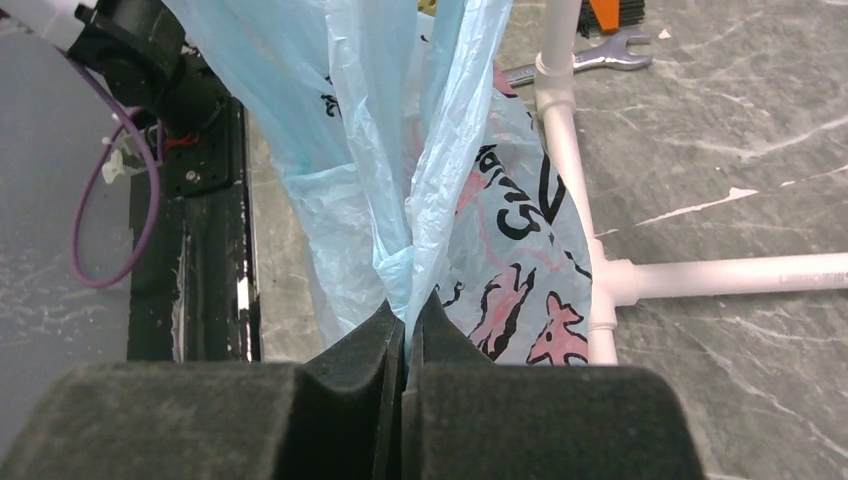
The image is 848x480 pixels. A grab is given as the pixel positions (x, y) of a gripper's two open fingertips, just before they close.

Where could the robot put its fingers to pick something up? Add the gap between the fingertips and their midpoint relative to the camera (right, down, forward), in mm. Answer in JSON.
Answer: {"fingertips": [[121, 304], [124, 261]], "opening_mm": 44, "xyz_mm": [-292, 42, 407]}

